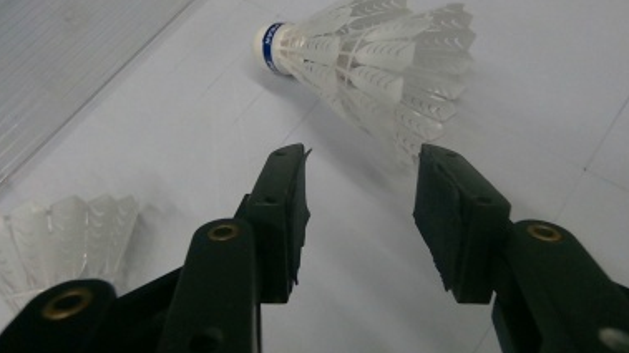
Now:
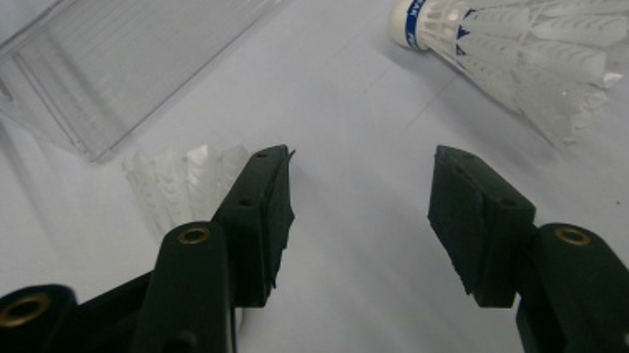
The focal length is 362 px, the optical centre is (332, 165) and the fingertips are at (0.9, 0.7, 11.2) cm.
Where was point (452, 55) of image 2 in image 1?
[310, 79]
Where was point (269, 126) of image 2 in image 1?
[146, 164]
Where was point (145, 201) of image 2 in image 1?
out of view
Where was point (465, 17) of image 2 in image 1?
[310, 44]
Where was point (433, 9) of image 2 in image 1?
[286, 35]
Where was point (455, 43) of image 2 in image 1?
[309, 69]
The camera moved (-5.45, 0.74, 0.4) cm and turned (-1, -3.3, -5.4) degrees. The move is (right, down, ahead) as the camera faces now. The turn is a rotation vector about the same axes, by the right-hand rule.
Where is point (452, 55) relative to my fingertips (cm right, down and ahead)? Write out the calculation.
In image 1: (310, 79)
Lens distortion: small
Corrected for the turn = (310, 79) rotated by (1, 3.3, 5.4) degrees = (339, 72)
Parallax in x = 339 - 452 = -113 px
Pixels from centre = 339 - 332 = 7 px
Depth = (focal length * move right - pixels from centre * move ahead) / parallax = (362 * (-5.45) - 7 * 0.4) / (-113) = (-1972.9 - 2.8) / (-113) = -1975.7 / (-113) = 17.5 cm
Right of the camera = (x - centre x) * depth / focal length = (452 - 332) * 17.5 / 362 = 5.8 cm
Down from the camera = (y - centre y) * depth / focal length = (55 - 165) * 17.5 / 362 = -5.3 cm
From the fingertips = (right, down, depth) - fingertips = (5.8, -5.3, 17.5) - (0.9, 0.7, 11.2) = (4.9, -6.0, 6.3) cm
Between the fingers? no
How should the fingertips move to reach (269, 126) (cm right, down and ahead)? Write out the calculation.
In image 1: (146, 164)
Lens distortion: small
Corrected for the turn = (146, 164) rotated by (1, 3.3, 5.4) degrees = (173, 142)
Parallax in x = 173 - 269 = -96 px
Pixels from centre = 173 - 332 = -159 px
Depth = (focal length * move right - pixels from centre * move ahead) / parallax = (362 * (-5.45) - (-159) * 0.4) / (-96) = (-1972.9 - (-63.6)) / (-96) = -1909.3 / (-96) = 19.9 cm
Right of the camera = (x - centre x) * depth / focal length = (269 - 332) * 19.9 / 362 = -3.5 cm
Down from the camera = (y - centre y) * depth / focal length = (126 - 165) * 19.9 / 362 = -2.1 cm
From the fingertips = (right, down, depth) - fingertips = (-3.5, -2.1, 19.9) - (0.9, 0.7, 11.2) = (-4.4, -2.8, 8.7) cm
Between the fingers? no
